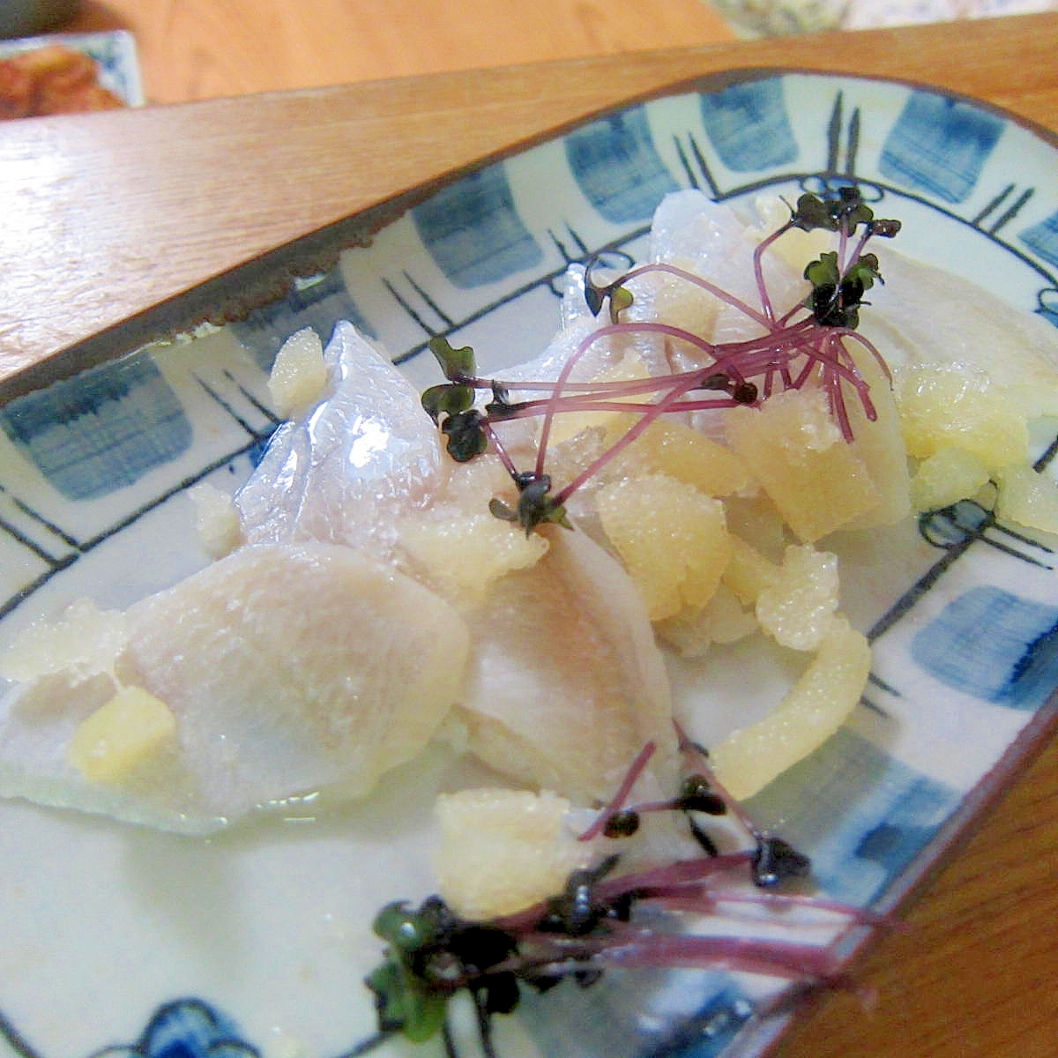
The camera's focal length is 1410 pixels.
Measure the yellow roe chunk @ [797, 716] for me, longest side.
2.6 cm

For a two-finger grasp, how wide is the yellow roe chunk @ [797, 716]?
0.7 cm

How wide is the sliced raw fish @ [566, 674] from the gripper's point of view?
2.5 cm

